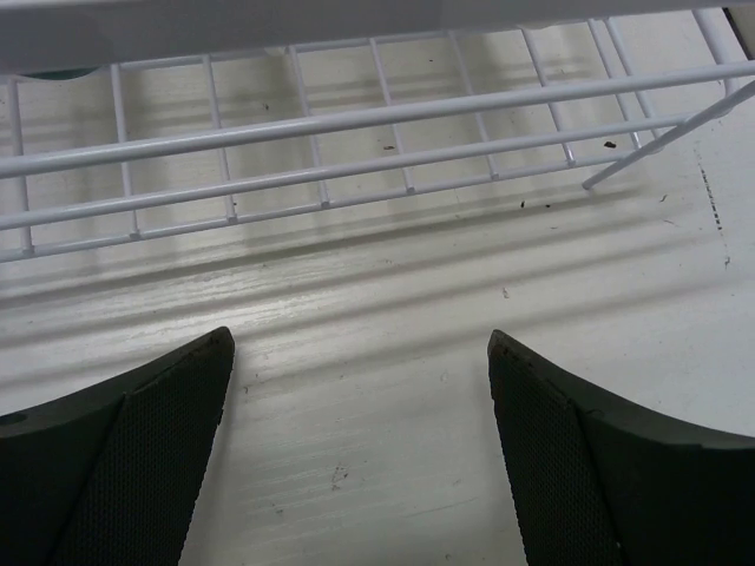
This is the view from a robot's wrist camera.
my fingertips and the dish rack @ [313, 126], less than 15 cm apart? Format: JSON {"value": true}
